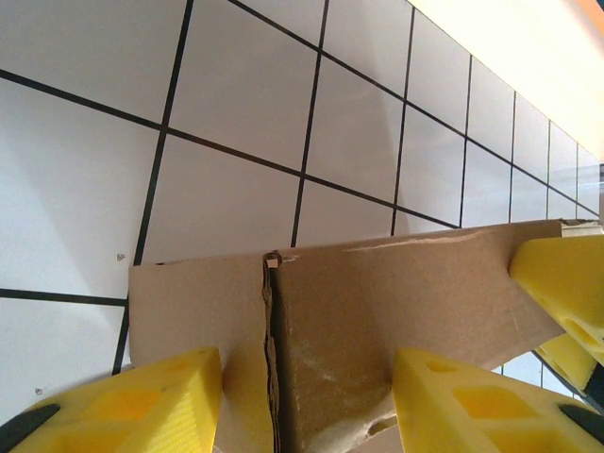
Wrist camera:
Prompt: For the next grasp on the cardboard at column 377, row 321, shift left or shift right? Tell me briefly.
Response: Right, I think.

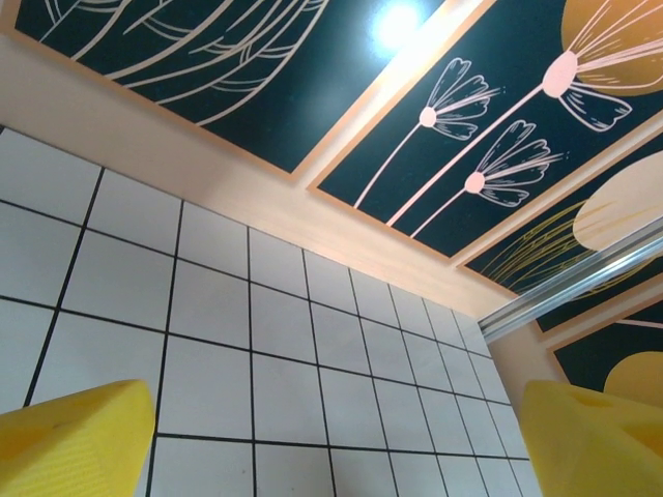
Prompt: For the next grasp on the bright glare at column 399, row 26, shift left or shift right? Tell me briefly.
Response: Right, I think.

